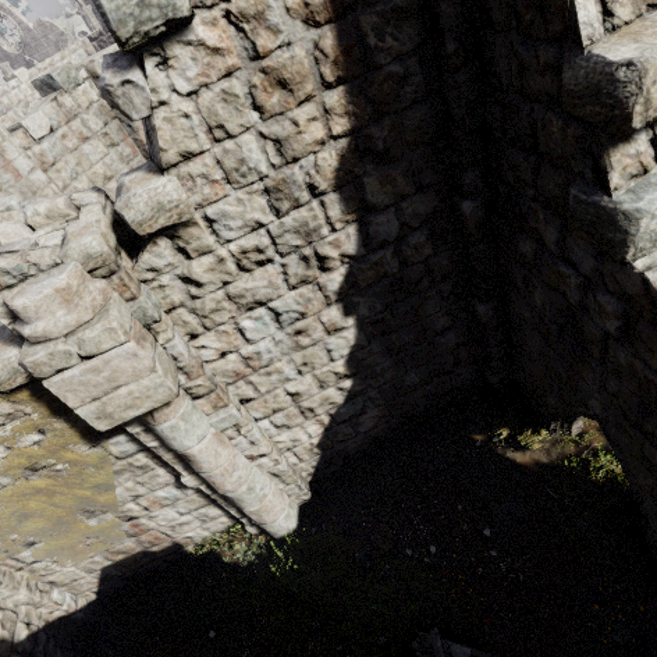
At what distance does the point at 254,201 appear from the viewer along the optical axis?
471cm

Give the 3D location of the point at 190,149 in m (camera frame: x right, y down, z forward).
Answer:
(-1.32, -1.69, 4.23)

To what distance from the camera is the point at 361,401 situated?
717 cm

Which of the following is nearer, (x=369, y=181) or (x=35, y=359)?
(x=35, y=359)

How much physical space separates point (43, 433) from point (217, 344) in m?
2.59

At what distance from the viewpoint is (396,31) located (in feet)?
13.8

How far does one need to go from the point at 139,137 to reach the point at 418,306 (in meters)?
9.04

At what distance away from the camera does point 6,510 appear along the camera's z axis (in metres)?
6.32

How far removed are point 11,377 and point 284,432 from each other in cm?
374

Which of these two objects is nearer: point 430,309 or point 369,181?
point 369,181

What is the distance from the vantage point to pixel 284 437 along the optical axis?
23.4 feet

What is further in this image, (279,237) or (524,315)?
(524,315)

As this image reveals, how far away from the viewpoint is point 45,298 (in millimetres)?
3984

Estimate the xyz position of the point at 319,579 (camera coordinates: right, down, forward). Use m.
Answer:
(-0.15, 3.94, 6.84)

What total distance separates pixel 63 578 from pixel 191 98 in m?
8.35

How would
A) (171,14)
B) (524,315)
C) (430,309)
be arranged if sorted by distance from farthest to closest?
1. (430,309)
2. (524,315)
3. (171,14)

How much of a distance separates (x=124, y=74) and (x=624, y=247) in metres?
4.27

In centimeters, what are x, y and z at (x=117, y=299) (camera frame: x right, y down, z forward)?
(-213, -28, 444)

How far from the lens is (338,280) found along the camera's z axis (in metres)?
5.65

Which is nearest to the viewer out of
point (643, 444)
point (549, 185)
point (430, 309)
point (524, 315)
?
point (549, 185)

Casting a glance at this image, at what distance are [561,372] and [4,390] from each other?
21.6 feet

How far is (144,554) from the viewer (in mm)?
7999

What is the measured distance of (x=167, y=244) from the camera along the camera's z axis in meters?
4.69
